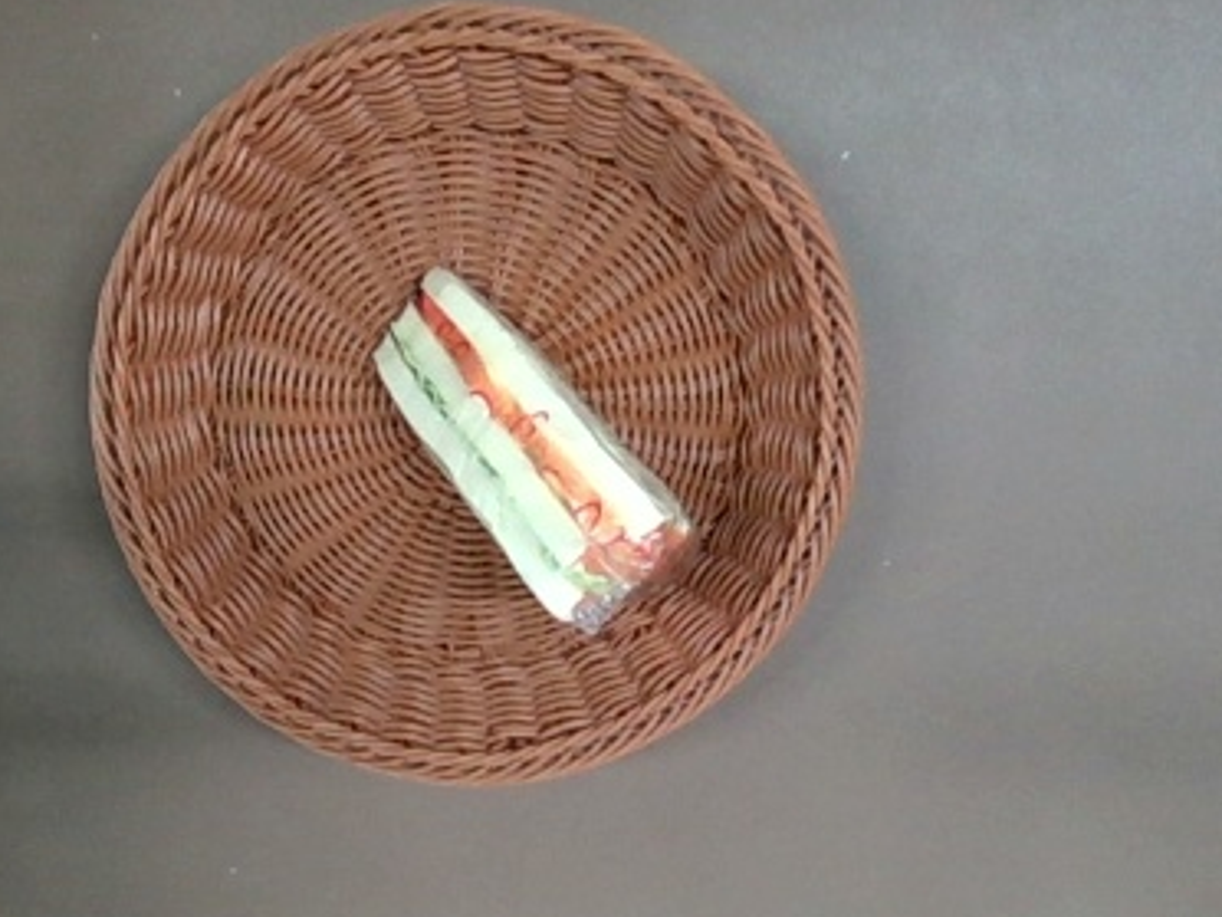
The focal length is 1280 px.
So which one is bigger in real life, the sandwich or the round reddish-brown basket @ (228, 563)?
The round reddish-brown basket
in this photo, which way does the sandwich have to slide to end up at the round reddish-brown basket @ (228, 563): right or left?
Left
